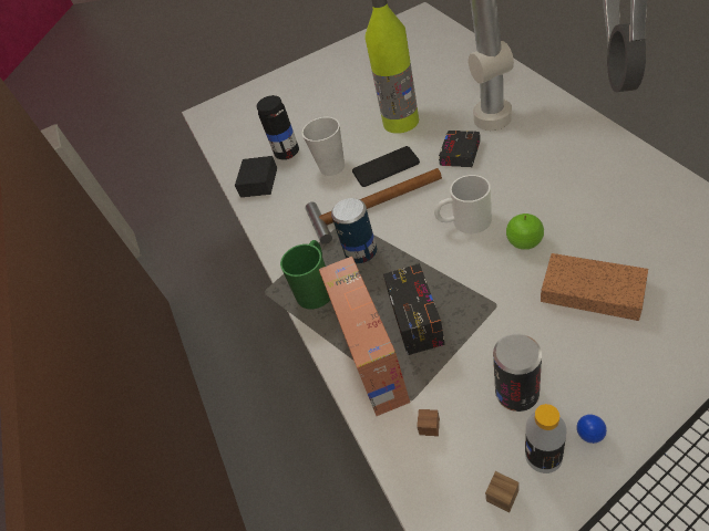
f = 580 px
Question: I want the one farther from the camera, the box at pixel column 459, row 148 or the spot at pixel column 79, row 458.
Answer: The box at pixel column 459, row 148.

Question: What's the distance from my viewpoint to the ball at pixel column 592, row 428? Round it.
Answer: 0.81 m.

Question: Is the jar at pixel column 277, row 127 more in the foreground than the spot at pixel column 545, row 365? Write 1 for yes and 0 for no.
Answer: 0

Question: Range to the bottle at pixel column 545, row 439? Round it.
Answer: 0.75 m.

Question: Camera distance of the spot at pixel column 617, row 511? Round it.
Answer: 0.76 m.

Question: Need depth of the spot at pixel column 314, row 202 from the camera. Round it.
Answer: 1.26 m.

